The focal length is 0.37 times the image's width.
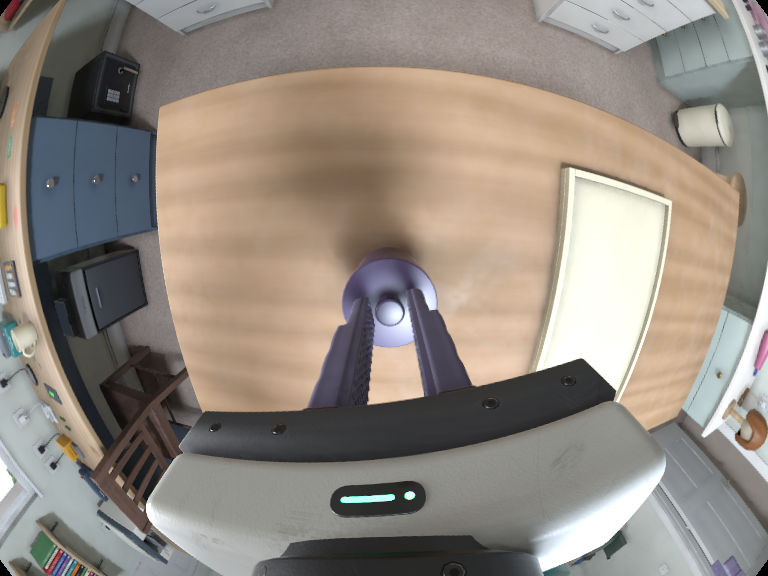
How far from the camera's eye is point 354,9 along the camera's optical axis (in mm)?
797

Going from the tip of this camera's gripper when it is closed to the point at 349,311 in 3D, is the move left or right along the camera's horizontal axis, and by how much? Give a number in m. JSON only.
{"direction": "left", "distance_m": 0.031}

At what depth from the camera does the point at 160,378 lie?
136.9 centimetres

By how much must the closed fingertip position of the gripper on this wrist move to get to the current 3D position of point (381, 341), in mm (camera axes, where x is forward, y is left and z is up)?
(14, 6, -27)

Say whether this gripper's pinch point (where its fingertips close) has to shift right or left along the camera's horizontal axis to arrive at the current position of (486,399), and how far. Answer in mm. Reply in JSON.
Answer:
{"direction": "right", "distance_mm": 23}

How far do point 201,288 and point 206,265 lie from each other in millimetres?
30

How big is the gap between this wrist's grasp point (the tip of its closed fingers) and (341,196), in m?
0.121

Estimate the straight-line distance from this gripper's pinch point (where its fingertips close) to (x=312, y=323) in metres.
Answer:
0.122

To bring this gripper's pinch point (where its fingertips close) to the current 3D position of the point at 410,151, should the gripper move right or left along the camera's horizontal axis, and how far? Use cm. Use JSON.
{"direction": "right", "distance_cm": 2.0}

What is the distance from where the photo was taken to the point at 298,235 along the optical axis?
0.268 metres

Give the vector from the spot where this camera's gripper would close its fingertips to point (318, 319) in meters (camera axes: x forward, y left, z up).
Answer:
(0.087, 0.074, -0.018)

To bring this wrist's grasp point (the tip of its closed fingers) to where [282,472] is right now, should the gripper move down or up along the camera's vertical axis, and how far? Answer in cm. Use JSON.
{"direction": "down", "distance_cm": 2.8}

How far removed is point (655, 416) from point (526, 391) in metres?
0.678

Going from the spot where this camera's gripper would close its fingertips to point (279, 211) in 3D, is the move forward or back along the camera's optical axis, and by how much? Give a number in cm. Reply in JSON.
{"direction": "forward", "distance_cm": 5.2}

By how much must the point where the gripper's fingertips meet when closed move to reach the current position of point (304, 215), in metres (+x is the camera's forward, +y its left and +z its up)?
(0.054, 0.082, 0.085)

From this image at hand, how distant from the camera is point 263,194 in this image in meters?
0.255

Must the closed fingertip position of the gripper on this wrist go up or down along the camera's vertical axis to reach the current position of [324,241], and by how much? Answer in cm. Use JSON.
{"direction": "up", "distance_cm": 6.0}

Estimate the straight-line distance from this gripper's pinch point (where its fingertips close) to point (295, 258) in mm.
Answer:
123

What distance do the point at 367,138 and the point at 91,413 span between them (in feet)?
6.544

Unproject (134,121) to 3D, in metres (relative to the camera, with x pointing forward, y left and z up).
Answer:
(0.903, 1.333, 0.889)
